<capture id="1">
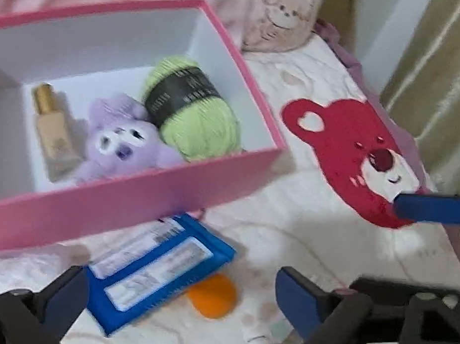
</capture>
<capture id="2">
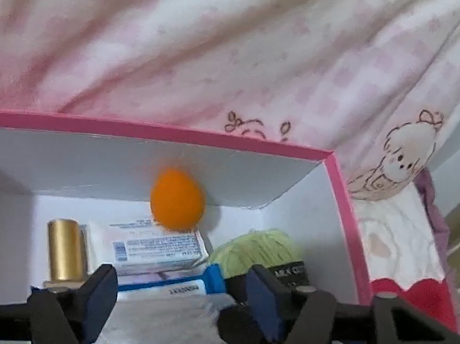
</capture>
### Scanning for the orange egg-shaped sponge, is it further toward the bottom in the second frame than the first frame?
No.

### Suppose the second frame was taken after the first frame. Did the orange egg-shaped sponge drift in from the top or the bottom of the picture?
The bottom.

